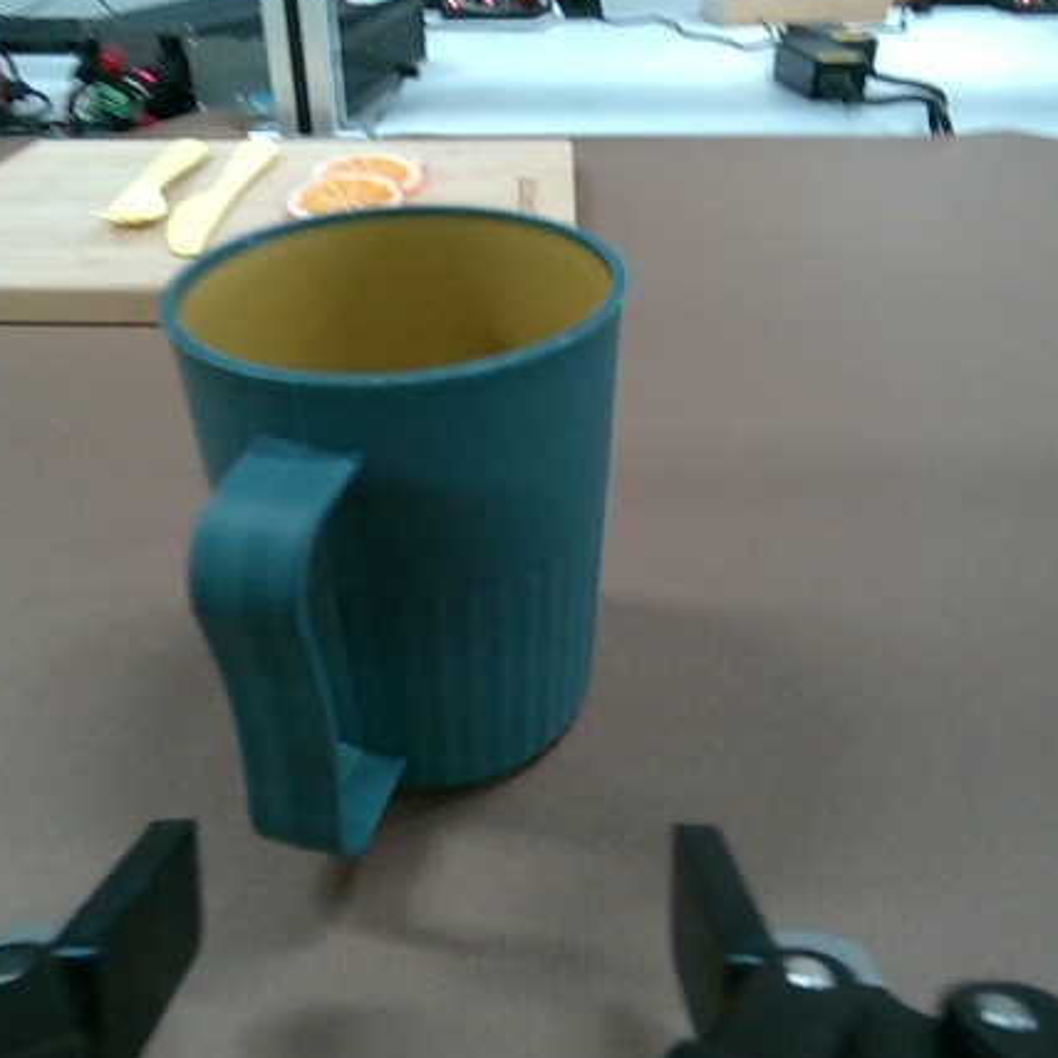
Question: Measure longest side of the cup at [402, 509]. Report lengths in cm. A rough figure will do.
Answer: roughly 12cm

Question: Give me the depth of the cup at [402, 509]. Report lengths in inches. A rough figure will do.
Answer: roughly 6in

